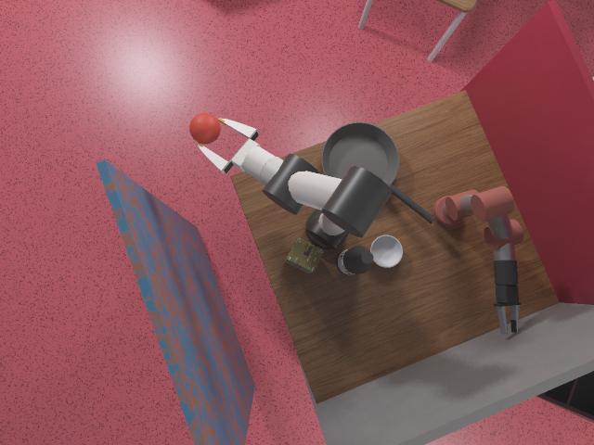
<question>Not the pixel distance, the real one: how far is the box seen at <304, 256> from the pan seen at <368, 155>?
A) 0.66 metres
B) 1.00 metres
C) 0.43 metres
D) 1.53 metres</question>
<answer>C</answer>
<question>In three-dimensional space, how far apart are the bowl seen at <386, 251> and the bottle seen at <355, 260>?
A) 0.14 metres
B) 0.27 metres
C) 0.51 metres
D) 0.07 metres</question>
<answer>B</answer>
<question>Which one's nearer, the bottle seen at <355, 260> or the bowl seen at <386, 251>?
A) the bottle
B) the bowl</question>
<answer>A</answer>
